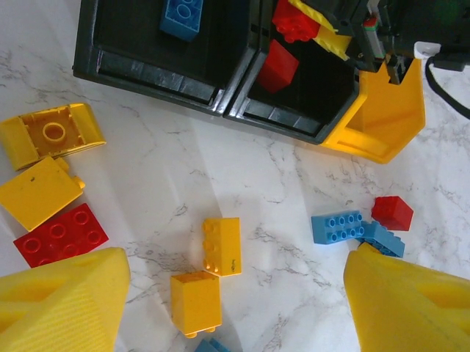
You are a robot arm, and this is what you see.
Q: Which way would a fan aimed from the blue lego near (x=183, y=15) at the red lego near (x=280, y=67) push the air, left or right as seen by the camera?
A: right
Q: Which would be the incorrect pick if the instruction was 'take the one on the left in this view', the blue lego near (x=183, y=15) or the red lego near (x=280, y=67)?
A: the red lego
